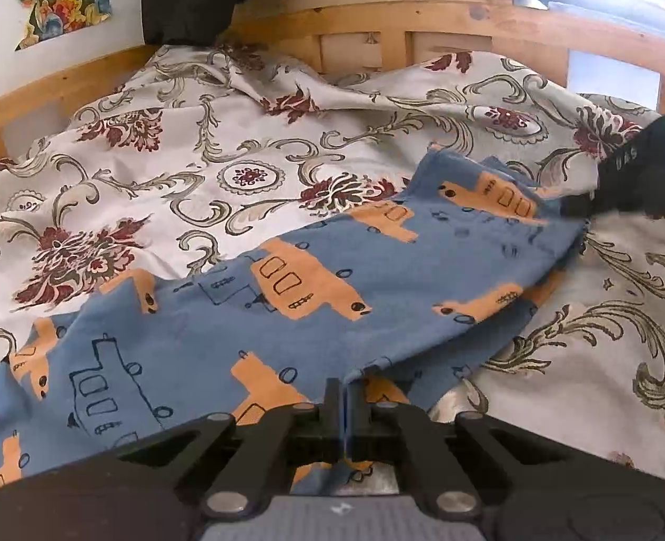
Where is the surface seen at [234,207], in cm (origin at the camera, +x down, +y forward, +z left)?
(-6.1, 36.9, 9.5)

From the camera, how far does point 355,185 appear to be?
0.352m

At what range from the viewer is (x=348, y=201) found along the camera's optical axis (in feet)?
1.096

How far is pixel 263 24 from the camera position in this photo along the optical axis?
687mm

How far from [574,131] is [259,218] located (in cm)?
32.7

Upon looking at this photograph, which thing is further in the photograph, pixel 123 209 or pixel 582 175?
pixel 123 209

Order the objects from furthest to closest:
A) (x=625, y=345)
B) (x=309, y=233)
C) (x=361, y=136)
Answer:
(x=361, y=136), (x=309, y=233), (x=625, y=345)

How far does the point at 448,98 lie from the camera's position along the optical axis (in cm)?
39.6

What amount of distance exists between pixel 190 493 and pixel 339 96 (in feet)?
1.452

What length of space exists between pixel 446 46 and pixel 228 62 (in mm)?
349

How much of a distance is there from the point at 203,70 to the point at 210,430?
24.78 inches

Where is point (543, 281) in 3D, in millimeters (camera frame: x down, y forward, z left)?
(6, 232, -139)

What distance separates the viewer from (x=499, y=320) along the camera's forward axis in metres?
0.206

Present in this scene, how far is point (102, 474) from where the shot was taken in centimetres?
6.0

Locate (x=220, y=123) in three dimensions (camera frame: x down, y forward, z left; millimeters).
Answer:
(-208, 507, 158)

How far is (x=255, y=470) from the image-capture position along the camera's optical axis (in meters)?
0.068

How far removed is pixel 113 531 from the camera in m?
0.045

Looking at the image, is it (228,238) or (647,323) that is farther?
(228,238)

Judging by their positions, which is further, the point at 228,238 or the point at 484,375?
the point at 228,238

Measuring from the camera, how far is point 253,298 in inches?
9.15

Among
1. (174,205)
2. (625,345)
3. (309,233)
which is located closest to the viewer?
(625,345)

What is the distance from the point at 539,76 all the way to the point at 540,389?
328 millimetres

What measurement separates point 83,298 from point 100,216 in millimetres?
171
